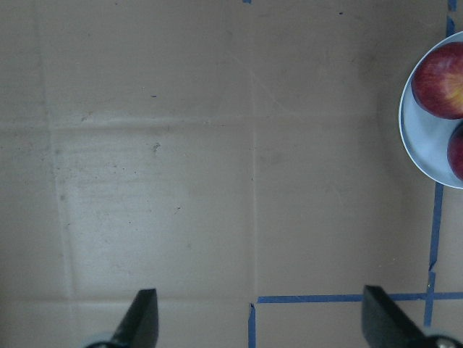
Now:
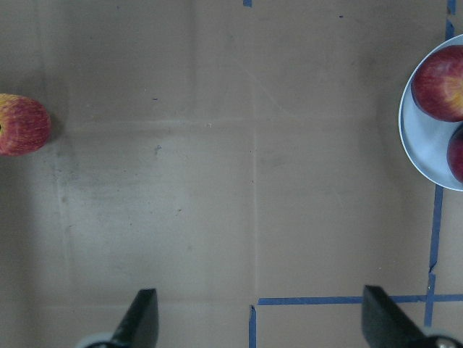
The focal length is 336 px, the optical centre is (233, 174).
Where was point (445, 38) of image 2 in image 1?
[446, 34]
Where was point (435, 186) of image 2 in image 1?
[435, 184]
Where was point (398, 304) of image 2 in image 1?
[398, 302]
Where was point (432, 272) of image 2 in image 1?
[432, 270]
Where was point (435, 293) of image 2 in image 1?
[435, 291]
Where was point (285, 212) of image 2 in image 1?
[284, 210]
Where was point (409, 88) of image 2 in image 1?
[409, 85]
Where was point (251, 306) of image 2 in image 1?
[250, 304]
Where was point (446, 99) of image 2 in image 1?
[447, 96]
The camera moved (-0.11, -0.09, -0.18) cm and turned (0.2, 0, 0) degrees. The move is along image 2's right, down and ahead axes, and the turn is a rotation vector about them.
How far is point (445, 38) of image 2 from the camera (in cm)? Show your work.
Same point in image 1: (446, 34)
Lens distortion: small
With the camera's turn undone = (446, 34) rotated by (-0.2, 0, 0) degrees = (446, 35)
Parallax in y = 35 - 38 = -3 px, too small to triangulate
Estimated depth ~ 39.3 cm
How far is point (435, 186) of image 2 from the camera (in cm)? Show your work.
Same point in image 1: (435, 184)
Lens distortion: small
With the camera's turn undone = (435, 184) rotated by (-0.2, 0, 0) degrees = (435, 185)
Parallax in y = 185 - 186 = -1 px, too small to triangulate
Estimated depth ~ 42.1 cm
